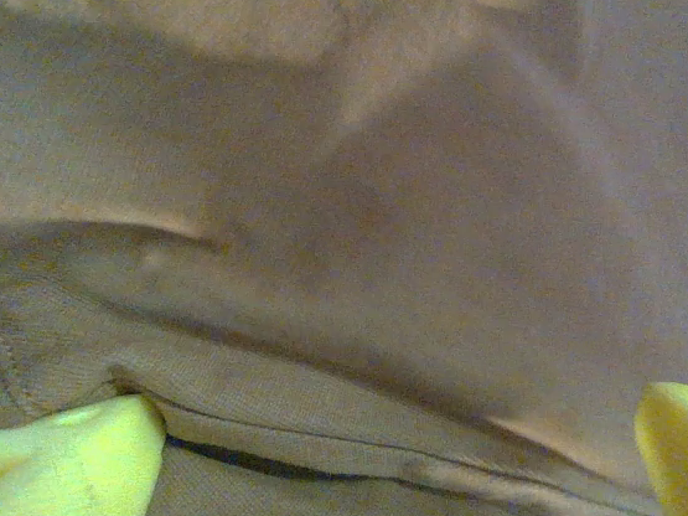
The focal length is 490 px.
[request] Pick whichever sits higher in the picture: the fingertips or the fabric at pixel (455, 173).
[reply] The fabric at pixel (455, 173).
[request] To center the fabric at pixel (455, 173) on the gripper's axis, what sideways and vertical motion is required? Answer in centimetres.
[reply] Right 1.7cm, then up 2.8cm.
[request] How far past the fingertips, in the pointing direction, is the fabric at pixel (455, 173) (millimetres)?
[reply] Roughly 61mm.
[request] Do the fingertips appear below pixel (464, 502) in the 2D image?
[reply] No.
